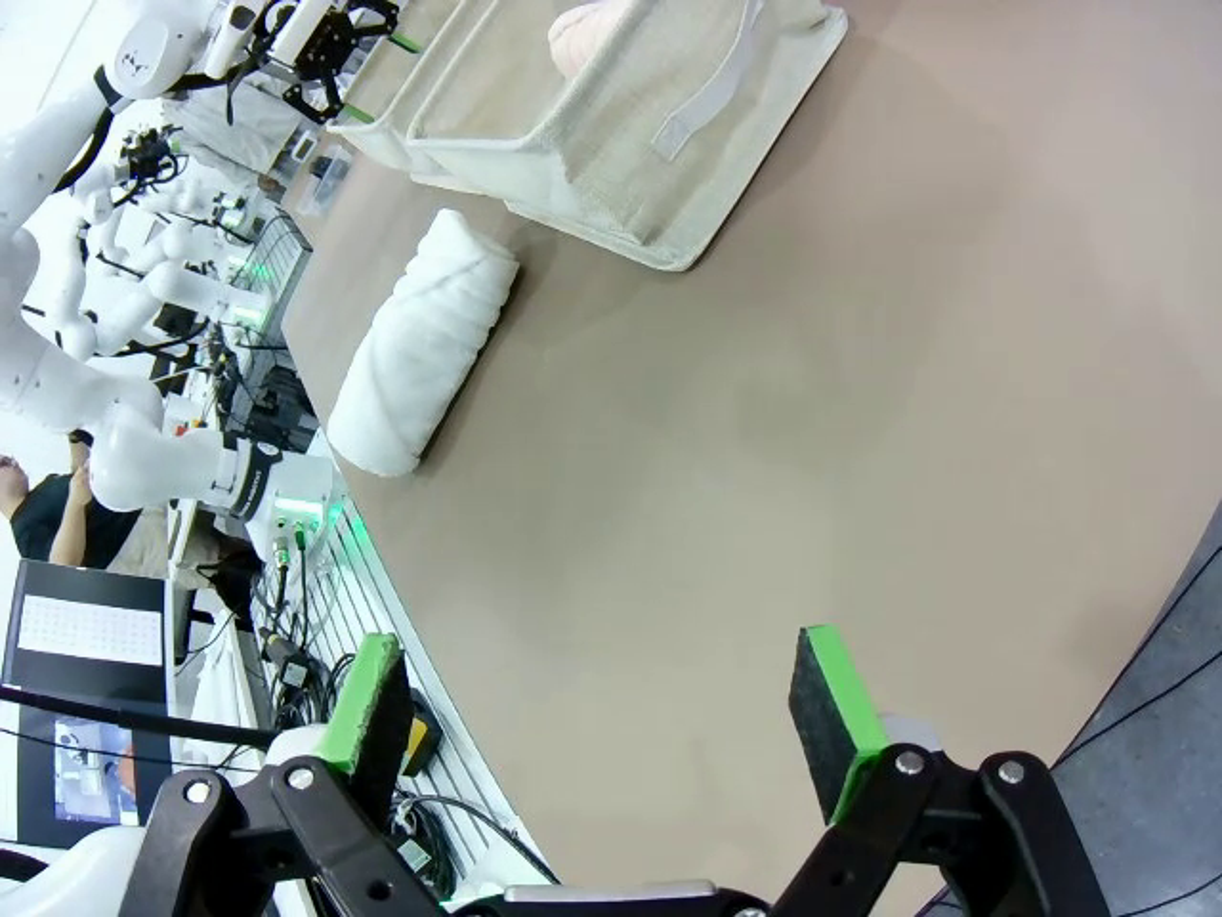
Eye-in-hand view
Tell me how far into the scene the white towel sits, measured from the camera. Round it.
51 cm.
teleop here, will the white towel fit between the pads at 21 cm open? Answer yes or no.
Yes.
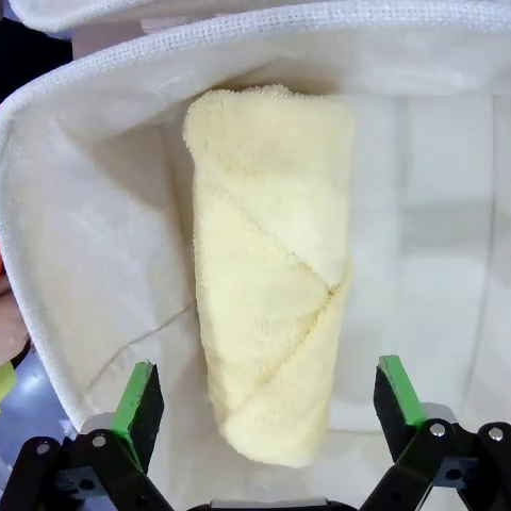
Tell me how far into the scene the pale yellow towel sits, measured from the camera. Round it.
17 cm.
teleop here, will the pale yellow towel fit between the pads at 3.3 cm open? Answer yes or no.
No.
